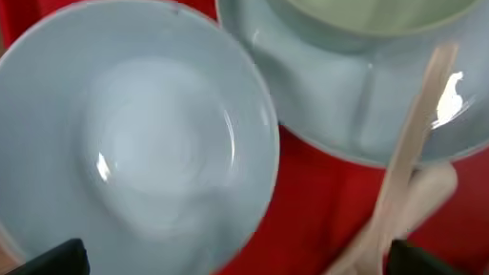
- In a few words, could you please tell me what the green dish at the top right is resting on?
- A light blue dish
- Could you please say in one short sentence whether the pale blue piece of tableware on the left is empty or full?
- It is empty.
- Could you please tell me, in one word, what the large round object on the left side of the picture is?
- Dish
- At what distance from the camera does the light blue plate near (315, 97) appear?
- 16.7 centimeters.
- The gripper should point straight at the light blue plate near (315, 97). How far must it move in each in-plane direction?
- 4.2 centimeters to the right, 2.1 centimeters up.
